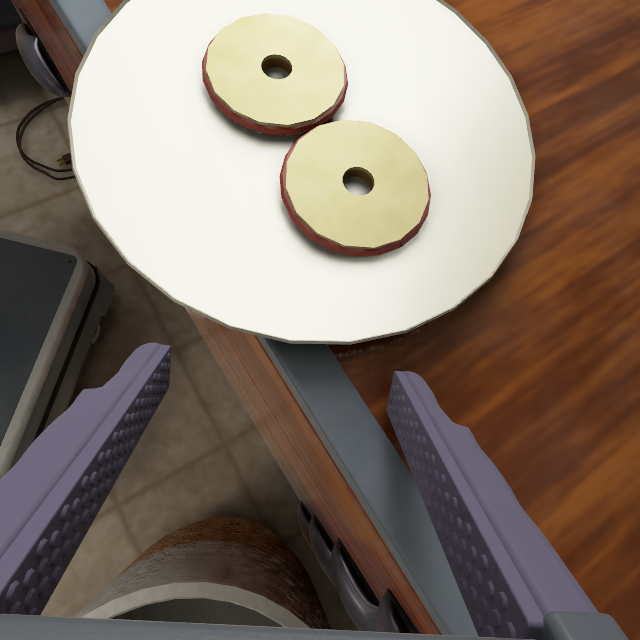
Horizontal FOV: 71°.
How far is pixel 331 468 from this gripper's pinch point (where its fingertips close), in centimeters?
6.3

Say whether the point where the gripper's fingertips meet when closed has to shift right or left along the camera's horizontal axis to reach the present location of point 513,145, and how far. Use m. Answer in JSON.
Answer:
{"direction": "right", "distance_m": 0.102}

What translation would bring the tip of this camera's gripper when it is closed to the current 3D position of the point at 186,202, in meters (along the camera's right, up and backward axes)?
(-0.040, 0.069, -0.015)

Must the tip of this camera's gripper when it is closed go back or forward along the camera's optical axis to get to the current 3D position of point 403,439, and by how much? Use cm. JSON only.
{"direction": "back", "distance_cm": 2.0}

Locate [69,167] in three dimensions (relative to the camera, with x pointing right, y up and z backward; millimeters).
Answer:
(-590, 359, -1058)

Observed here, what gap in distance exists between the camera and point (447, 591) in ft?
0.53

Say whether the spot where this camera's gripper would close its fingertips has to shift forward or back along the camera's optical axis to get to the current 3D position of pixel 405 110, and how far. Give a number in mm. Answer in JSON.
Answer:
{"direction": "forward", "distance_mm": 46}

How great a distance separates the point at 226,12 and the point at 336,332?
0.16 m

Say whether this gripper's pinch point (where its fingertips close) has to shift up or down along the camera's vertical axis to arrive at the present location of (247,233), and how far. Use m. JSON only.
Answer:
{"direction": "up", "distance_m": 0.057}

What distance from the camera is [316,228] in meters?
0.18

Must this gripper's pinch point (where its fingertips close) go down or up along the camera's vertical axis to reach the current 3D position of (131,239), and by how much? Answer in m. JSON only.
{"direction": "up", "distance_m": 0.052}

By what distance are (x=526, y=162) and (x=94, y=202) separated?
0.18m

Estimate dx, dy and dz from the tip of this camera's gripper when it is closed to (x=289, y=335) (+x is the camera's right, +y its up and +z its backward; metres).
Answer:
(0.003, 0.016, 0.002)

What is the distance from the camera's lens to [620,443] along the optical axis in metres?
0.18

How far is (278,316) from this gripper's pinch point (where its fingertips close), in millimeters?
23

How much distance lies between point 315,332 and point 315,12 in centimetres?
16.3

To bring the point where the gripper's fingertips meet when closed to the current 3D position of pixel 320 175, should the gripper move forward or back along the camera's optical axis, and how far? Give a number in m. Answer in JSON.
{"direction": "forward", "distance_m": 0.021}

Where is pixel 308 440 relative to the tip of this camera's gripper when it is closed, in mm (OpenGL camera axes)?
(8, -39, -61)

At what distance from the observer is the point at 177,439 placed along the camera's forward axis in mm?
921

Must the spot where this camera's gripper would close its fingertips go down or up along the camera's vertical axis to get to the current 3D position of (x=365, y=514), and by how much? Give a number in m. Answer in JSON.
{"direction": "down", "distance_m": 0.059}
